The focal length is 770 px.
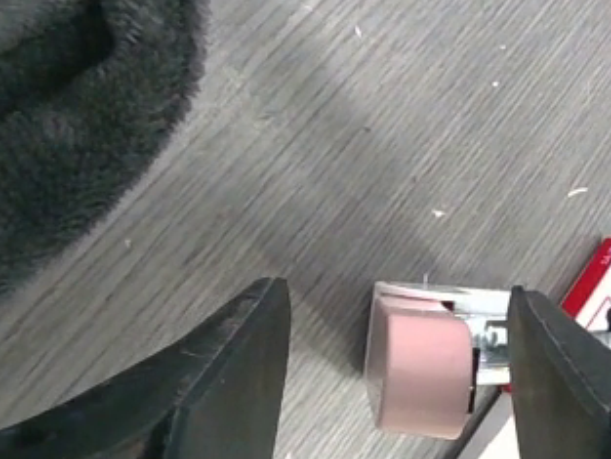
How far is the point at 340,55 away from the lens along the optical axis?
198mm

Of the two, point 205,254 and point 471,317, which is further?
point 471,317

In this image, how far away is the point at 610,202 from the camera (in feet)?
0.839

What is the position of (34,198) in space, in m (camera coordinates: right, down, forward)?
(-0.035, -0.004, 0.106)

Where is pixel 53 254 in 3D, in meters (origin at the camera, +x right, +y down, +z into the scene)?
(-0.035, 0.003, 0.112)

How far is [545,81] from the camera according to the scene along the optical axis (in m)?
0.237

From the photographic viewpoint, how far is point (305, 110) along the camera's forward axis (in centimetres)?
19.4

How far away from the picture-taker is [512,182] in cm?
23.1

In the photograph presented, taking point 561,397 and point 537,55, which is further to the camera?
point 537,55

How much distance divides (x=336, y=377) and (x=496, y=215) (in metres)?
0.071

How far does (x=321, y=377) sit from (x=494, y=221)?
7.3 cm

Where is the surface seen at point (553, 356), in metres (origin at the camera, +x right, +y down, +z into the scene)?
(0.034, 0.017, 0.102)

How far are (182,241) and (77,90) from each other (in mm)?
74

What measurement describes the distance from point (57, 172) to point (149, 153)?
0.012 metres

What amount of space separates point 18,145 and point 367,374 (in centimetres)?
11.9

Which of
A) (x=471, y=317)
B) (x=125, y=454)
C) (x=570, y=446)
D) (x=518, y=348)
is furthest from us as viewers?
(x=471, y=317)

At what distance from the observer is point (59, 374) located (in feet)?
0.551

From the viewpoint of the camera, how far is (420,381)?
0.142 m

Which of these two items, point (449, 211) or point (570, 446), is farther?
point (449, 211)

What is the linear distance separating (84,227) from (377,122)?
4.34 inches

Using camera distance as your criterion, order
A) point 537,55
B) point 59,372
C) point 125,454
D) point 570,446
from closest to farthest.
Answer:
1. point 125,454
2. point 570,446
3. point 59,372
4. point 537,55

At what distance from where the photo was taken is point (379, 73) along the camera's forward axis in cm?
20.4

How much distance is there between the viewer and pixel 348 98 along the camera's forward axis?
0.655 feet
